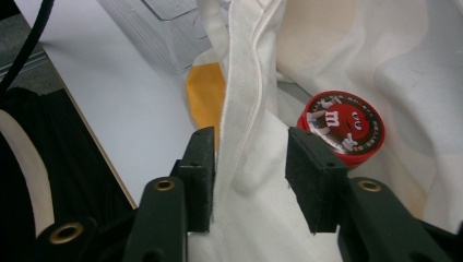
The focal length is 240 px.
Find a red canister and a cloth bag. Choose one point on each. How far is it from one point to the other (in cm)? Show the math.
Red canister: pixel (340, 117), depth ≈ 18.7 cm
Cloth bag: pixel (374, 49), depth ≈ 22.5 cm
Gap in the image plane ≈ 8.4 cm
Depth gap = 22.5 - 18.7 = 3.8 cm
Distance = sqrt(gap in the image plane^2 + depth gap^2) = sqrt(8.4^2 + 3.8^2) = 9.2 cm
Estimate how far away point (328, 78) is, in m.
0.26
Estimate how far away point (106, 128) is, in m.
0.26
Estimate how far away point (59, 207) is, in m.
0.29
